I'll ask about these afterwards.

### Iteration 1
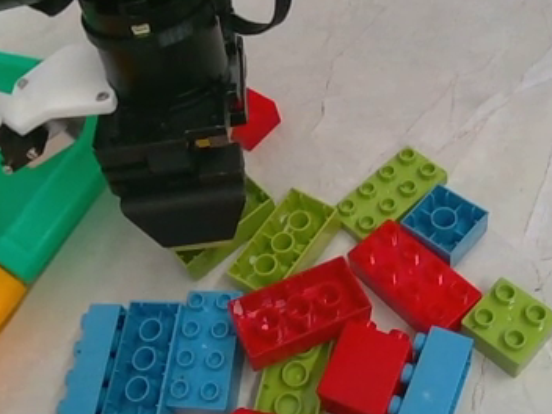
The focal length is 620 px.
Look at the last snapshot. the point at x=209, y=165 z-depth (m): 0.282

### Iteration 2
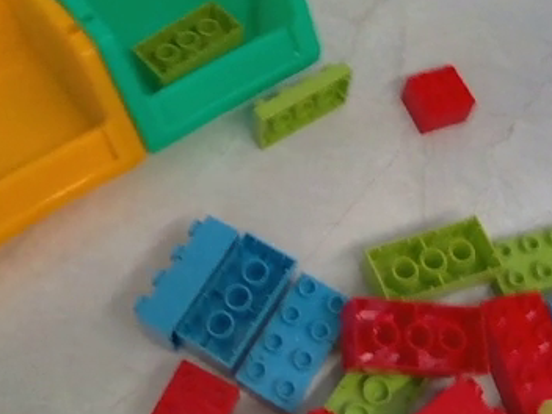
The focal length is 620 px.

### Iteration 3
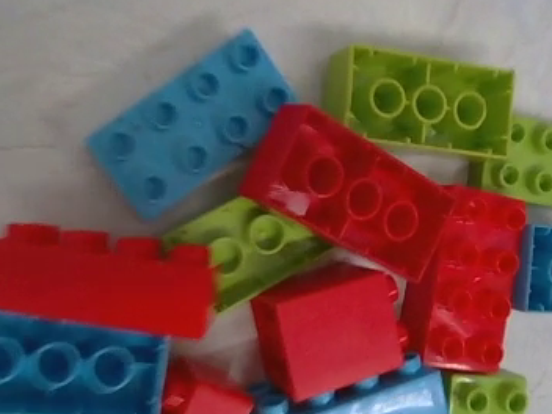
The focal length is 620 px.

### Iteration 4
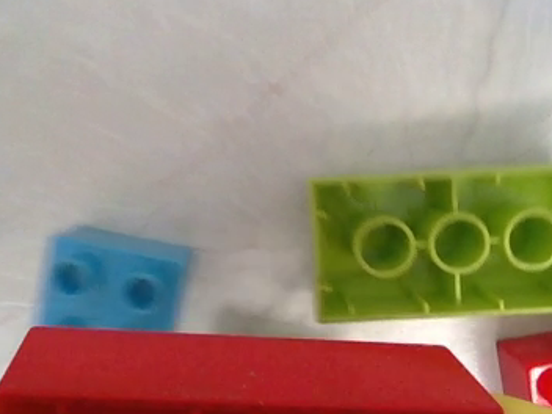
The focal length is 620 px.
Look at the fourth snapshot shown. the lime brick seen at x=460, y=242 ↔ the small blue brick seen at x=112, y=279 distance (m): 0.078
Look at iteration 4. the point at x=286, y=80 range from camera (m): 0.153
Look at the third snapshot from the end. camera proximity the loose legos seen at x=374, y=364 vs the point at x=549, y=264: loose legos seen at x=374, y=364
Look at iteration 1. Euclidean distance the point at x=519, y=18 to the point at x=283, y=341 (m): 0.280
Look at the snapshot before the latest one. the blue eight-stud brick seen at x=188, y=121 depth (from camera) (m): 0.189
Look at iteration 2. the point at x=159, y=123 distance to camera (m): 0.329
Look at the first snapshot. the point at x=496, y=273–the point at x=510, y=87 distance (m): 0.132
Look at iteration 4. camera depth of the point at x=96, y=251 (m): 0.136
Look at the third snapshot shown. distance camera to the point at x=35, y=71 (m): 0.193
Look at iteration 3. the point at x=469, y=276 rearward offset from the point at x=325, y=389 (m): 0.030
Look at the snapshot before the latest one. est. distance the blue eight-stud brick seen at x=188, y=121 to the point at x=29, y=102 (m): 0.053
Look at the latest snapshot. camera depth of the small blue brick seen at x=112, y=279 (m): 0.137
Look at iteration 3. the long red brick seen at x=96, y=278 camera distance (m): 0.163
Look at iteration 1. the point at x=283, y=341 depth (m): 0.303
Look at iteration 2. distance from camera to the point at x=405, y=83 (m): 0.379
